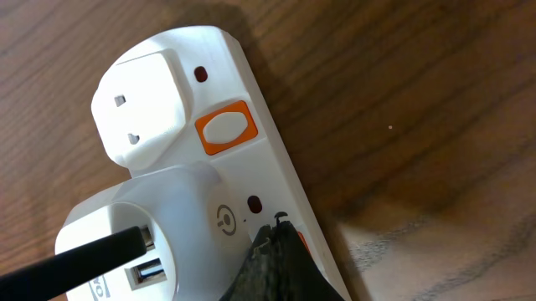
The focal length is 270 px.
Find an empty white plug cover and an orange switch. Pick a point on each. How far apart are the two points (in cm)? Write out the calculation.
Empty white plug cover: pixel (143, 104), depth ≈ 11.2 cm
Orange switch: pixel (224, 129), depth ≈ 10.5 cm
Offset in the image plane ≈ 3.6 cm
Depth offset = 11.2 − 10.5 = 0.7 cm
Distance = √(offset in the image plane² + depth offset²) = √(3.6² + 0.7²) = 3.7 cm
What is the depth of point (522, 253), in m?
0.09
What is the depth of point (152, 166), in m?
0.12
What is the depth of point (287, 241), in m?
0.08
